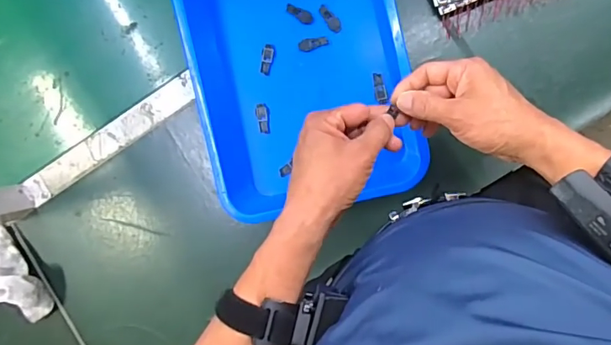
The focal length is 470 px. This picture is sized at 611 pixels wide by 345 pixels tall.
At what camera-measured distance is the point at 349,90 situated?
0.600 m

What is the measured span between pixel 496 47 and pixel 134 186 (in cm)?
51.7

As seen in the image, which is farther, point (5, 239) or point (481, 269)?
point (5, 239)

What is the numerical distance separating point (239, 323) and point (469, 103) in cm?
25.7

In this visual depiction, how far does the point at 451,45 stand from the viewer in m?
0.566

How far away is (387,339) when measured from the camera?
0.295m

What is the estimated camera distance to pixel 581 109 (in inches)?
21.37

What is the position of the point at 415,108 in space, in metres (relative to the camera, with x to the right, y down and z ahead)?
(0.103, -0.060, 0.427)

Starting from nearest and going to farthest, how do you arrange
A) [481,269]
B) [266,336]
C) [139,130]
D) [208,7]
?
[481,269]
[266,336]
[208,7]
[139,130]

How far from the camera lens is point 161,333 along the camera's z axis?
687 mm

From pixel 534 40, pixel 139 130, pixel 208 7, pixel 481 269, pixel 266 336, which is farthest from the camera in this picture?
pixel 139 130

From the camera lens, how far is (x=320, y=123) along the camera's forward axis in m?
0.401

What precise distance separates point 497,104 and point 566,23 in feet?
0.831

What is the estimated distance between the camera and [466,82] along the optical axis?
1.328 ft

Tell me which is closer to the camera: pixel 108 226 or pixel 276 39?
pixel 276 39

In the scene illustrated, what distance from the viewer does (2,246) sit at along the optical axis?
0.701m

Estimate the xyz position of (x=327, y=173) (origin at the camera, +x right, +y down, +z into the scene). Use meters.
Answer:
(0.019, 0.000, 0.385)

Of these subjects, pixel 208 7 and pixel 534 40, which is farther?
pixel 208 7

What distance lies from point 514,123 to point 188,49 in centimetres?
41.7

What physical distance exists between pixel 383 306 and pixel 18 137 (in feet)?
2.178

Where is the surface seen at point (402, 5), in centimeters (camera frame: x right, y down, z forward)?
(12.4, -21.4, 57.7)

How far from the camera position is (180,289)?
0.693 metres

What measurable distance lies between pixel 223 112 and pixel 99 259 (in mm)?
267
